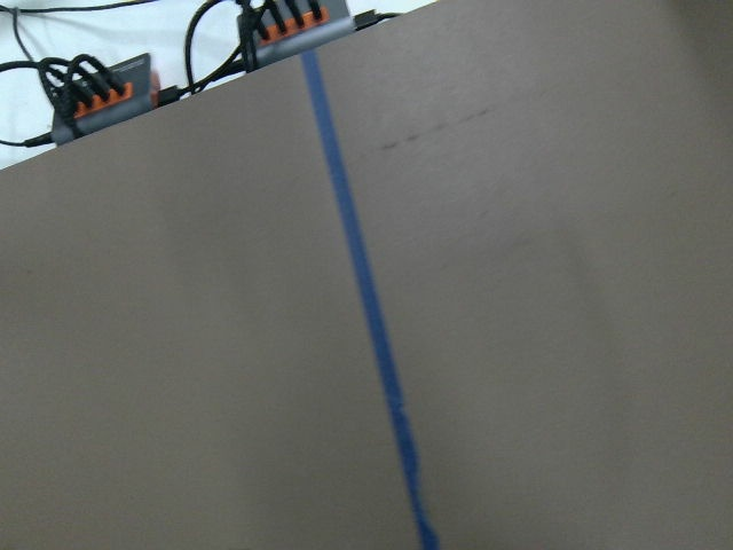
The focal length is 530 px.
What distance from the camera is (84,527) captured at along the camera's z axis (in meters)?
0.32

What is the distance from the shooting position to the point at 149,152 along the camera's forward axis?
35.0 centimetres

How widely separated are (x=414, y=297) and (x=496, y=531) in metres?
0.13

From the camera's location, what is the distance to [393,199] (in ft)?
1.04

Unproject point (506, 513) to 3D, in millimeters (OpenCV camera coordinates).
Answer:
(74, 128, 281)

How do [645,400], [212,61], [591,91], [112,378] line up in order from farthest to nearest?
[212,61] > [112,378] > [591,91] > [645,400]

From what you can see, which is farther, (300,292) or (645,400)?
(300,292)

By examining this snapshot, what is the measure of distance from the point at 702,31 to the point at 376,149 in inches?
7.74

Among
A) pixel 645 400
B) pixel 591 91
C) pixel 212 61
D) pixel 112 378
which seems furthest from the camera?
pixel 212 61

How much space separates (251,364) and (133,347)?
0.260ft

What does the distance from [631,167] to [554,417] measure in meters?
0.14

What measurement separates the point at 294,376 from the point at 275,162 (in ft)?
0.44

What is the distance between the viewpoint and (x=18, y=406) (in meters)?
0.34

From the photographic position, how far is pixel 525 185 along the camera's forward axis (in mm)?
304

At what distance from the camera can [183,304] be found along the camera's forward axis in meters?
0.33

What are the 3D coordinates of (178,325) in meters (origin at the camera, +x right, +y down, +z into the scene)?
(-0.118, 0.033, 0.330)

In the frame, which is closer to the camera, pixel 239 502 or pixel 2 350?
pixel 239 502

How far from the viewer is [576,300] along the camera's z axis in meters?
0.29

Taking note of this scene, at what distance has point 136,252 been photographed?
0.34 metres

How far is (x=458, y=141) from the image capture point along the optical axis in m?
0.32

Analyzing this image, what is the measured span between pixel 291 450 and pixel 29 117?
420mm

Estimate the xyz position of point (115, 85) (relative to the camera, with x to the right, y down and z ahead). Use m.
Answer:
(-0.200, -0.149, 0.418)

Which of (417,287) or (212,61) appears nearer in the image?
(417,287)
